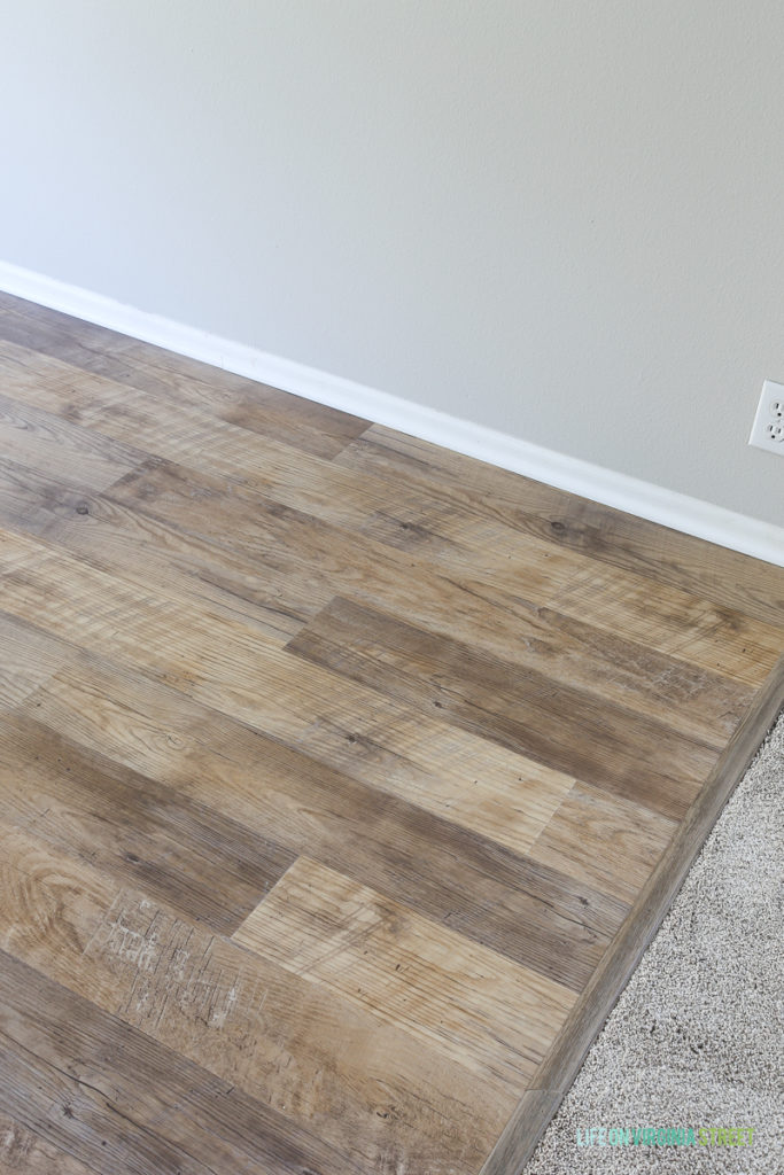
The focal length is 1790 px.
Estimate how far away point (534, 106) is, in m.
2.753
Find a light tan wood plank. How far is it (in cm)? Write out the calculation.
Pixel: (341, 822)
Endpoints: (49, 685), (604, 943)
Size in pixels = sqrt((604 - 49)**2 + (943 - 685)**2) = 612 px
Physical size ~ 84.9 cm
Depth = focal length * physical size / size in pixels = 1790 * 84.9 / 612 = 248.3 cm
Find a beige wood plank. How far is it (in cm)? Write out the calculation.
Pixel: (443, 601)
Endpoints: (124, 480), (739, 715)
Size in pixels = sqrt((739 - 124)**2 + (715 - 480)**2) = 658 px
Physical size ~ 104.3 cm
Depth = focal length * physical size / size in pixels = 1790 * 104.3 / 658 = 283.7 cm
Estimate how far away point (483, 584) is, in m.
2.877
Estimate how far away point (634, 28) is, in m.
2.603
